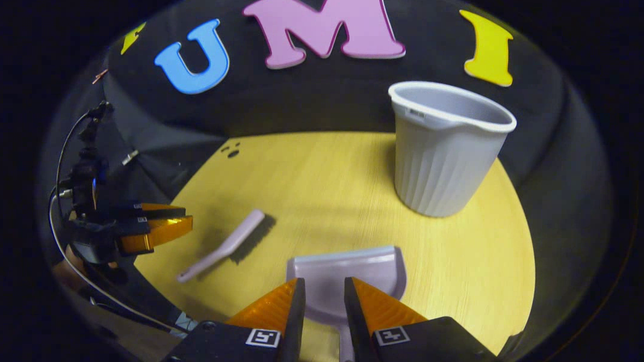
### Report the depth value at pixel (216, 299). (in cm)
28.4 cm

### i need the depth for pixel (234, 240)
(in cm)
32.6 cm

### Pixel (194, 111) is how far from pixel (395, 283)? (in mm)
870 mm

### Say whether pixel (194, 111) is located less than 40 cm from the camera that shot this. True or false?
false

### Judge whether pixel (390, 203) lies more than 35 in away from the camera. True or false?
false

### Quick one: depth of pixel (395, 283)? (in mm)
261 mm

